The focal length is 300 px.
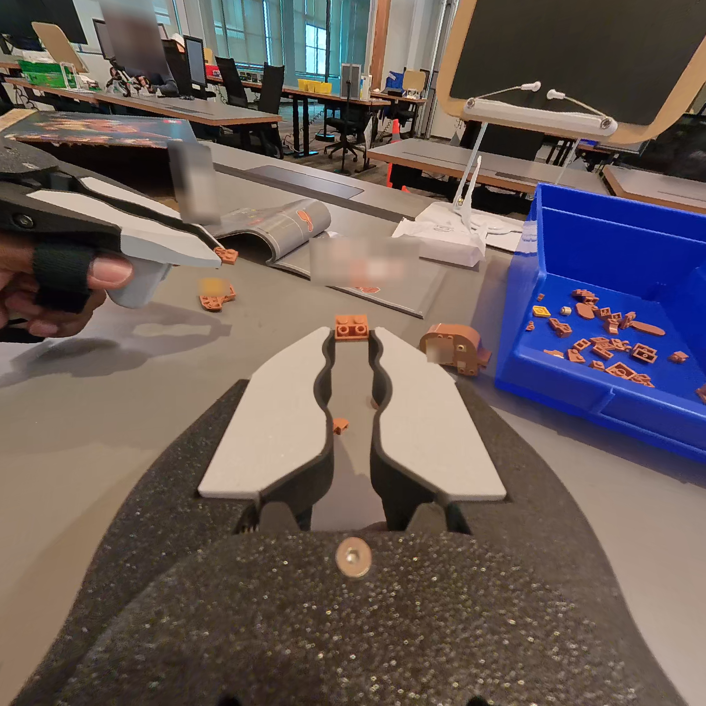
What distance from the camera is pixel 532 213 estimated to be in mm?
318

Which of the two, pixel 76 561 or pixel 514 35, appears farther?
pixel 514 35

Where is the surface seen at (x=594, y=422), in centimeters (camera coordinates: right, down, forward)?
(18.4, 5.3, 22.6)

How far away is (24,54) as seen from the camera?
8.046ft

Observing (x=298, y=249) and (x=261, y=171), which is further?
(x=261, y=171)

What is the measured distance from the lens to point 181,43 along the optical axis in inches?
112.43

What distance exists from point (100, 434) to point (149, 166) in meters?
0.535

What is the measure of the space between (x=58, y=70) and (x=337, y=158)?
3160 millimetres

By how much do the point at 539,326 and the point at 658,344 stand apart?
4.85 inches

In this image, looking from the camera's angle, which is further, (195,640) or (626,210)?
(626,210)

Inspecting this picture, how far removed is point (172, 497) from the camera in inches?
2.43

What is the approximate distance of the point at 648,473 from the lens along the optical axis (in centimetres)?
20.2

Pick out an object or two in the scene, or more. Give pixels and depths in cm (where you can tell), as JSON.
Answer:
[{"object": "blue bin", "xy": [554, 385], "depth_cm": 20.3}, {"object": "like brown brick", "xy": [352, 325], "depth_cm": 14.0}, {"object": "flat brown assembly", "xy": [216, 300]}]

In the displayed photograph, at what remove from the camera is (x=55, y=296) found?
0.181 metres

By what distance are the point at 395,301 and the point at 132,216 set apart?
231mm

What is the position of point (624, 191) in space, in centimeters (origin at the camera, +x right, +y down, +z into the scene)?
(115.9, -68.8, 126.5)

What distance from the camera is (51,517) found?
0.491ft

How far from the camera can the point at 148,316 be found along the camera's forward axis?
0.882ft
